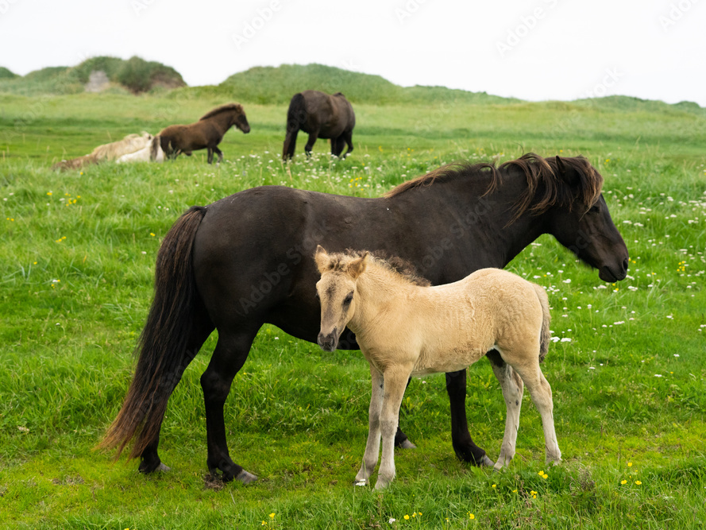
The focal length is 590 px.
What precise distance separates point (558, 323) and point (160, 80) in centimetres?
5102

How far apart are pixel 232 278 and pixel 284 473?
168 centimetres

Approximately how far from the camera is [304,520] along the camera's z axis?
3681 mm

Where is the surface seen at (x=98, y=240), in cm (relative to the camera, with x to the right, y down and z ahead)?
(-373, -36, 873)

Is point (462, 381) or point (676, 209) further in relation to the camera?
point (676, 209)

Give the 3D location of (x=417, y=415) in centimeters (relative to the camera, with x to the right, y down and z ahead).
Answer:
(61, 142, 561)

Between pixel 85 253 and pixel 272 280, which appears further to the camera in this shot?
pixel 85 253

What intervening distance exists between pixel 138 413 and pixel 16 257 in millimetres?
4541

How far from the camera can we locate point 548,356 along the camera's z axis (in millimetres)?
6498

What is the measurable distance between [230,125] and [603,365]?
583 inches

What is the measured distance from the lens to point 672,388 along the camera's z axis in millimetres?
5773

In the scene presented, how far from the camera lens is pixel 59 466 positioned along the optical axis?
484cm

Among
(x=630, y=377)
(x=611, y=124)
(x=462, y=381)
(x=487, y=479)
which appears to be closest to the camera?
(x=487, y=479)

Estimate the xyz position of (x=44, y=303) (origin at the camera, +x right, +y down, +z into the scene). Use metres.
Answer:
(-3.75, 0.46, 7.23)

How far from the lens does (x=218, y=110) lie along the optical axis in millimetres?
18262

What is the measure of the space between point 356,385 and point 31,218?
6.33m

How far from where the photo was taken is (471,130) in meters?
27.0

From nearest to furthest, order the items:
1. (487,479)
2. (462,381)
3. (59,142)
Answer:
(487,479), (462,381), (59,142)

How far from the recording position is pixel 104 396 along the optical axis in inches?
218

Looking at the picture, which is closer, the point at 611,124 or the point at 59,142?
the point at 59,142

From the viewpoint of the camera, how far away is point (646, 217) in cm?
1026

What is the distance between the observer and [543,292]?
4318 mm

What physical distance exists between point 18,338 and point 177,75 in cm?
5097
